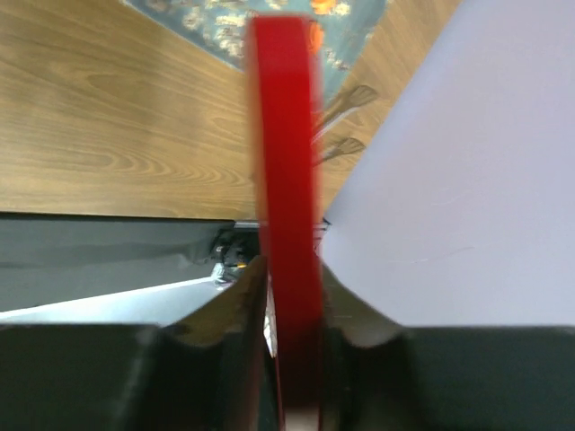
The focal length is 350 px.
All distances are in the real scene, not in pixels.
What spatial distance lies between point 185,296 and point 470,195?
2.035 ft

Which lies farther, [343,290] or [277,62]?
[343,290]

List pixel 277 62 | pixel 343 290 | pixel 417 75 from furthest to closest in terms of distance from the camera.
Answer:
pixel 417 75 > pixel 343 290 > pixel 277 62

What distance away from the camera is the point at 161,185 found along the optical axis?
43.1cm

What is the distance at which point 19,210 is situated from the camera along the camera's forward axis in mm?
325

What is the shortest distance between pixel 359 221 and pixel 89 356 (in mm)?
875

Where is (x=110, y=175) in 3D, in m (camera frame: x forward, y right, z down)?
(0.372, -0.191, -0.042)

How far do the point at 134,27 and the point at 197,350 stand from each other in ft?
1.10

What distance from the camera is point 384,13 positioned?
555 millimetres

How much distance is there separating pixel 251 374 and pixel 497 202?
79.5 cm

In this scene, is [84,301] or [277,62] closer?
[277,62]

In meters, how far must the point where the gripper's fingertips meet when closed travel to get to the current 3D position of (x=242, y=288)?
0.05

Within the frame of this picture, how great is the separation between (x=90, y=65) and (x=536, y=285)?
2.667ft

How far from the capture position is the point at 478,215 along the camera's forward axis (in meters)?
0.75

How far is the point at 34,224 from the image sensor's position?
34.1 centimetres

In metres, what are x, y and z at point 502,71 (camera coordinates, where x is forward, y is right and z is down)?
(0.728, 0.442, -0.299)

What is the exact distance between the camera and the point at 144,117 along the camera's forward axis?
1.181ft

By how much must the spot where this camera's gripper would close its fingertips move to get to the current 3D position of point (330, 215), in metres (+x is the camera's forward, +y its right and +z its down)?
(0.777, 0.106, -0.017)

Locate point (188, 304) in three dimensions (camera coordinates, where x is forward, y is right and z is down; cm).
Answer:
(64.7, -18.9, 16.5)

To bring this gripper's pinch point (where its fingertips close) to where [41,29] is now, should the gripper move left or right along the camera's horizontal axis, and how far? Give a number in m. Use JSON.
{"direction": "left", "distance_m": 0.181}

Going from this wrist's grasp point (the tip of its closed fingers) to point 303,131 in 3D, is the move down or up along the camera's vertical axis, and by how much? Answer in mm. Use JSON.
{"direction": "up", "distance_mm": 36}

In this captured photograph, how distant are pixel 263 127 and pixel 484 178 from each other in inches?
31.18

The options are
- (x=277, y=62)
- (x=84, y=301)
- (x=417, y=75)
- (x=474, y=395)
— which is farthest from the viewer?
(x=417, y=75)

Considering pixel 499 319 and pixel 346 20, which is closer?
pixel 346 20

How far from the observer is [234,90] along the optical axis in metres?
0.42

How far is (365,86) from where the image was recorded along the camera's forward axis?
2.114 ft

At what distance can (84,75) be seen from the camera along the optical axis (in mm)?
296
